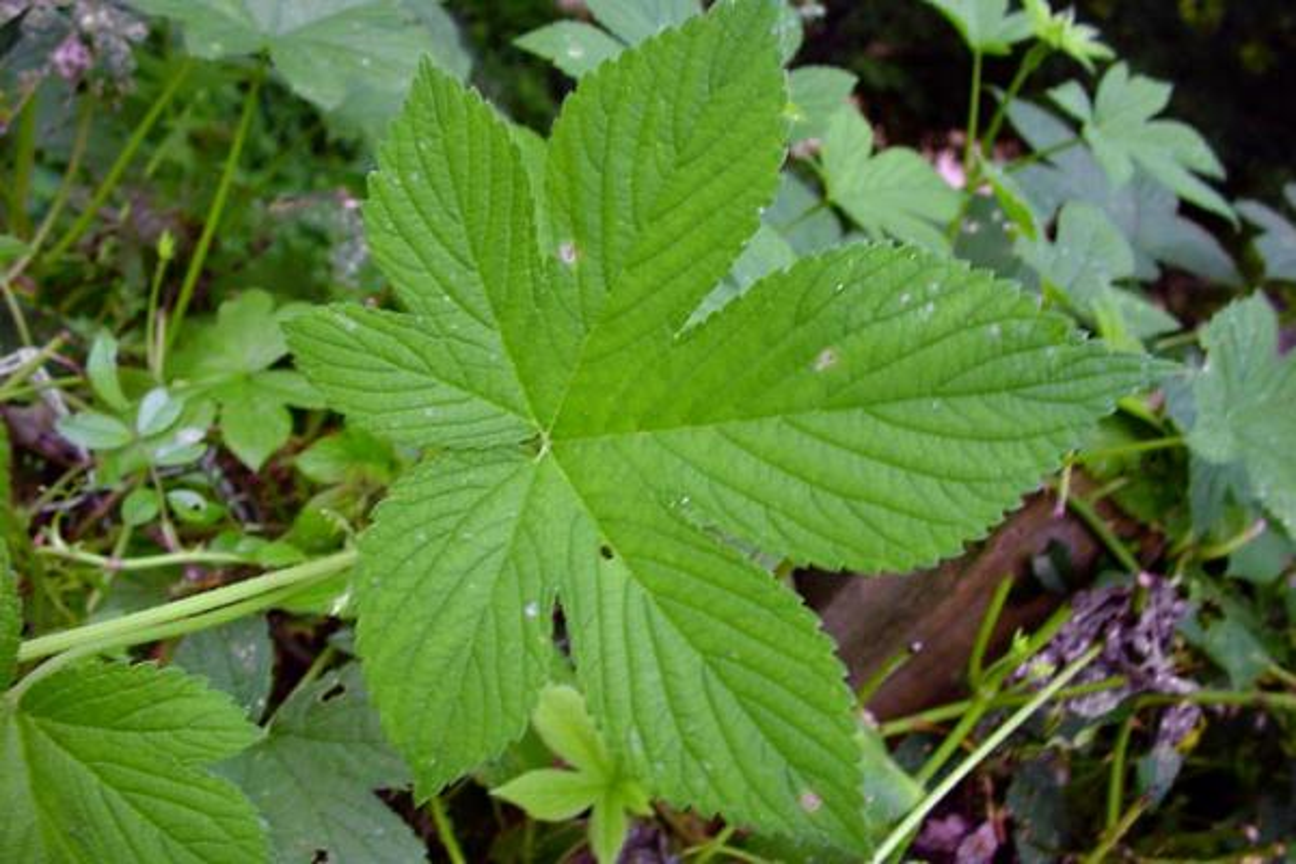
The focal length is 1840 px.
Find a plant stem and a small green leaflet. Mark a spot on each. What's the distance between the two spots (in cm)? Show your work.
Plant stem: at (186, 605), depth ≈ 26.5 cm
Small green leaflet: at (1143, 137), depth ≈ 39.0 cm
Gap in the image plane ≈ 19.2 cm
Depth gap = 39.0 - 26.5 = 12.5 cm
Total distance = √(gap in the image plane² + depth gap²) = √(19.2² + 12.5²) = 22.9 cm
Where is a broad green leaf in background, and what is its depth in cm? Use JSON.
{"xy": [1117, 201], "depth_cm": 44.4}
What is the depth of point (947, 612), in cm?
33.3
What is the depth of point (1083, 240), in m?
0.362
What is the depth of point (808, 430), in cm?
25.1
